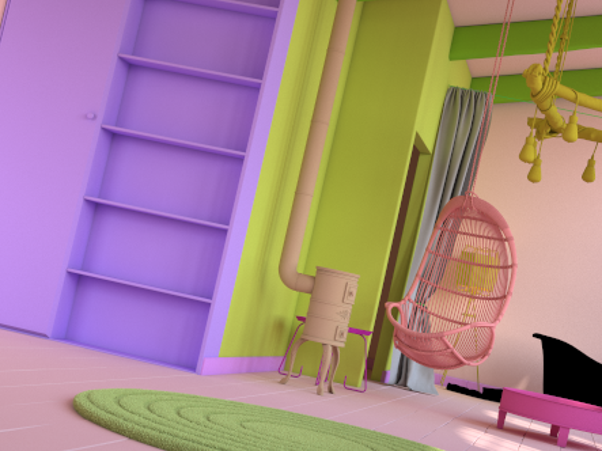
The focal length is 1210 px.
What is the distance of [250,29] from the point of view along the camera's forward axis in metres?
7.89

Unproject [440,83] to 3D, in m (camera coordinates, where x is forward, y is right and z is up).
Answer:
(10.54, 1.23, 1.25)

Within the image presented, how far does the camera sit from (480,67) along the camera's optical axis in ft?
40.0

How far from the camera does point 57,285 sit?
772 centimetres

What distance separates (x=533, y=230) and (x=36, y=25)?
20.7ft

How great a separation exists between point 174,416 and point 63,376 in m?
1.24

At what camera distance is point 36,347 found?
7.01 meters

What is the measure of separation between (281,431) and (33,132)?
364 cm

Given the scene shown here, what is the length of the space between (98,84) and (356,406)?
8.64 feet

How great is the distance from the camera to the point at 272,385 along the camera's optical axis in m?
7.91

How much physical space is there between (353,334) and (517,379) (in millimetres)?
3485

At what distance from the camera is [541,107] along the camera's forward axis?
792 cm

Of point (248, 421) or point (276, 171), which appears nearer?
point (248, 421)

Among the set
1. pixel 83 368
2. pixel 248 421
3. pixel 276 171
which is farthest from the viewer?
pixel 276 171

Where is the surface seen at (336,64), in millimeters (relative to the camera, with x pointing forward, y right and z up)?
(8282, 245, 1108)

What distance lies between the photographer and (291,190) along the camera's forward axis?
875cm

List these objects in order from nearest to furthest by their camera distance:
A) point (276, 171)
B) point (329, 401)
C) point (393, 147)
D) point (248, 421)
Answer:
point (248, 421) → point (329, 401) → point (276, 171) → point (393, 147)

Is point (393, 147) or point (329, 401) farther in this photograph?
point (393, 147)

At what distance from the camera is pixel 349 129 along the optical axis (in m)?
9.70

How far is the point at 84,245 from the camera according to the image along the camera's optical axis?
26.1 ft

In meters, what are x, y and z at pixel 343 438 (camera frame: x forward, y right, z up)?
(5.24, 0.18, -0.92)

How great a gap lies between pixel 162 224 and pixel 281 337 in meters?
1.90

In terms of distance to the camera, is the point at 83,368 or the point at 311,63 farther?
the point at 311,63
